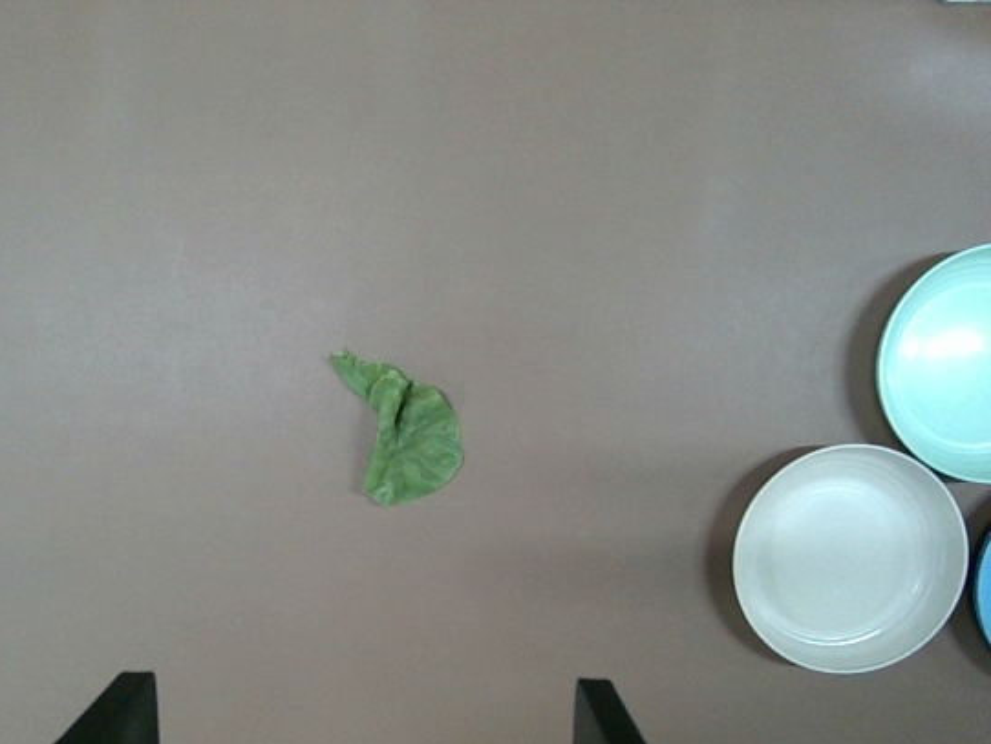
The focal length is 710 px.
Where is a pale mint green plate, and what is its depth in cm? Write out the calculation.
Location: (937, 342)
Opposite edges: (933, 267), (933, 467)
Apparent size = 467 − 267 = 200 px
Actual size ≈ 16.6 cm
Depth = focal length × actual size ÷ apparent size = 710 × 16.6 ÷ 200 = 58.9 cm
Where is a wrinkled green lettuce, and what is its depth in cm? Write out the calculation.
Location: (415, 457)
Opposite edges: (388, 364), (421, 495)
Apparent size = √((421 − 388)² + (495 − 364)²) = 135 px
Actual size ≈ 11.7 cm
Depth = focal length × actual size ÷ apparent size = 710 × 11.7 ÷ 135 = 61.5 cm
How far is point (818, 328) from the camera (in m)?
0.61
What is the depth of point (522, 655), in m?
0.64
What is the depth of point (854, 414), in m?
0.61
